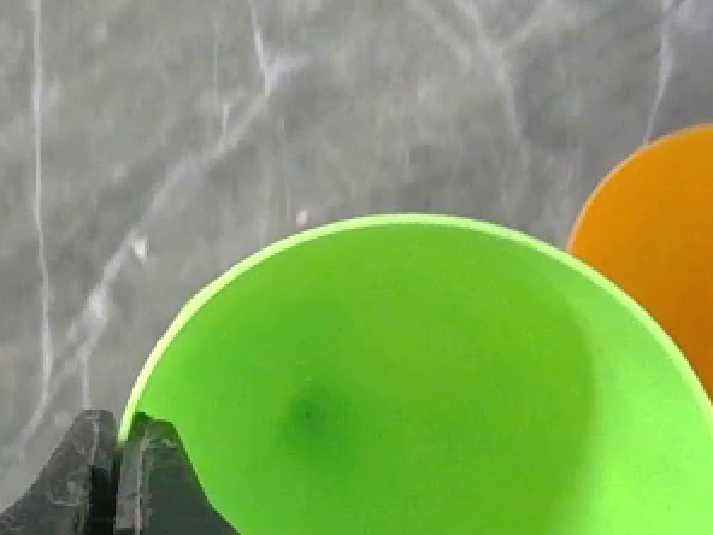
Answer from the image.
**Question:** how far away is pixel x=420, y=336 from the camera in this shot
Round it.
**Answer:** roughly 19 centimeters

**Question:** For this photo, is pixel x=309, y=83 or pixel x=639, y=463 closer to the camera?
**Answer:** pixel x=639, y=463

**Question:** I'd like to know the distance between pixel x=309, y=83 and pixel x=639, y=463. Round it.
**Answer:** roughly 35 centimeters

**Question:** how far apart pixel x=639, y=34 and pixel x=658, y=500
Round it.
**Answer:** roughly 34 centimeters

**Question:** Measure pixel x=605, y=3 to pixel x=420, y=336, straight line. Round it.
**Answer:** roughly 33 centimeters

